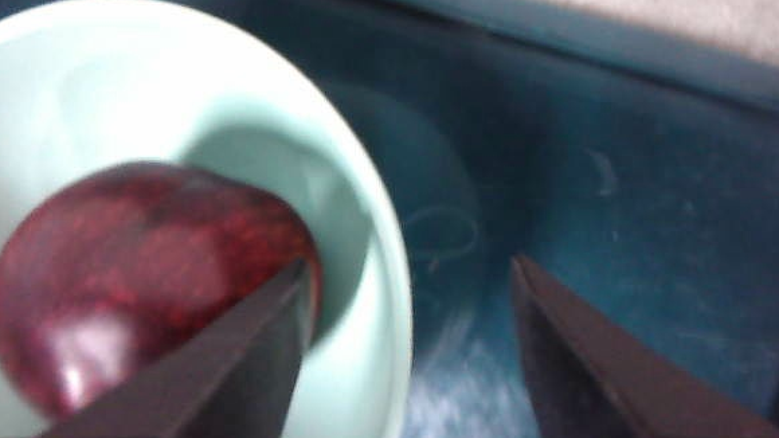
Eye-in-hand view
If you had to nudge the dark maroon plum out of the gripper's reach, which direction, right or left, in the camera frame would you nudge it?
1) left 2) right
1) left

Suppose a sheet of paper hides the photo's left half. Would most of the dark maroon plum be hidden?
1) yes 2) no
1) yes

